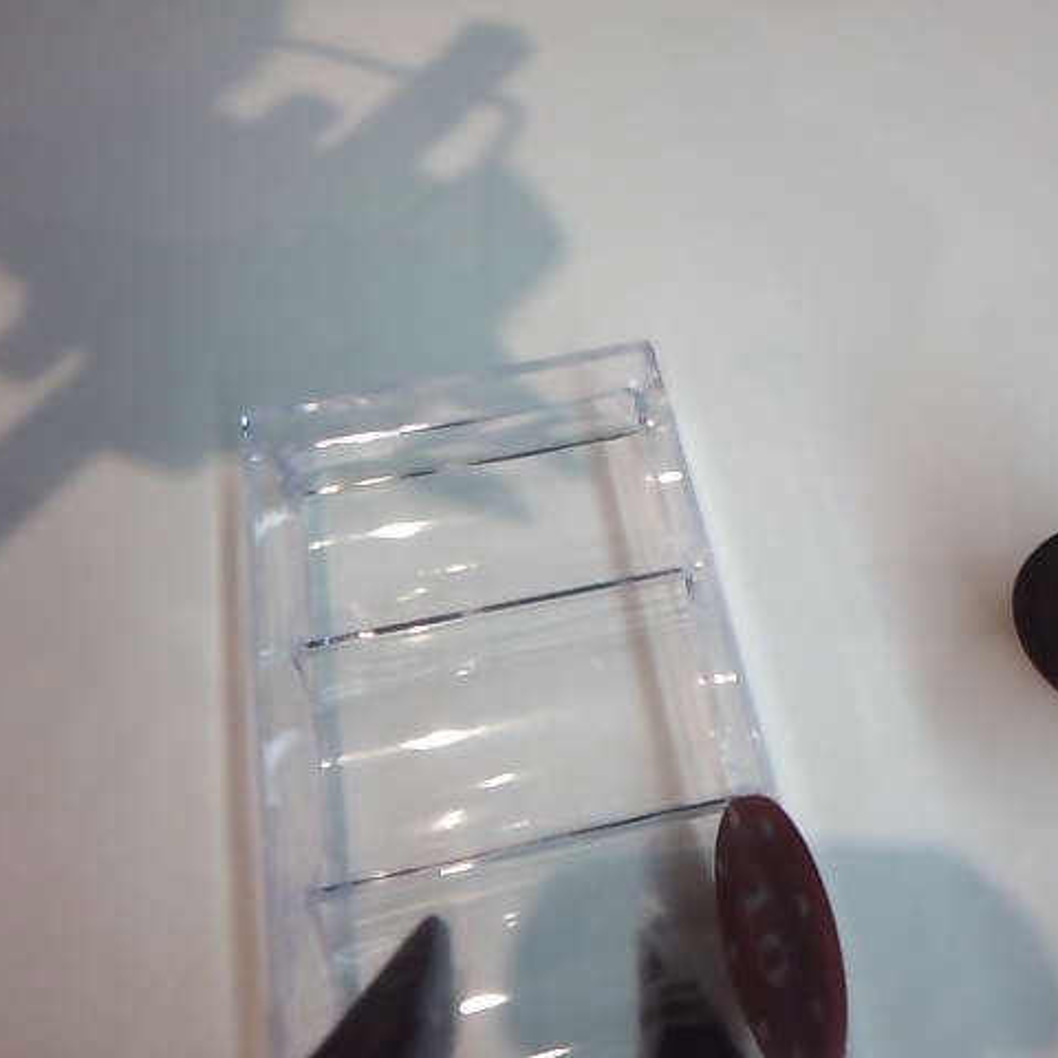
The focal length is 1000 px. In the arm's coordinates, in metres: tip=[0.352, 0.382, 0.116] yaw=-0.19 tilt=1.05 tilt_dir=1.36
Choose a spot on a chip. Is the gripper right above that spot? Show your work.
Chip: pixel (779, 946)
Where the gripper would land: (570, 977)
Gap right in the picture ~ 0.029 m
Gap up in the picture ~ 0.003 m
Picture right, in the arm's axes = (cos(yaw), sin(yaw)) = (cos(-0.19), sin(-0.19)) = (0.982, -0.189)
Picture up, in the arm's axes = (-sin(yaw), cos(yaw)) = (0.189, 0.982)
Move = gap right * picture right + gap up * picture up = 0.029 * (0.982, -0.189) + 0.003 * (0.189, 0.982) = (0.029, -0.003) m
New position = tip + move = (0.352, 0.382) + (0.029, -0.003) = (0.381, 0.379) m
Distance to move = sqrt(0.029**2 + (-0.003)**2) = 0.029 m
Lined up (within 0.02 m)? 0.029 >= 0.02, so no
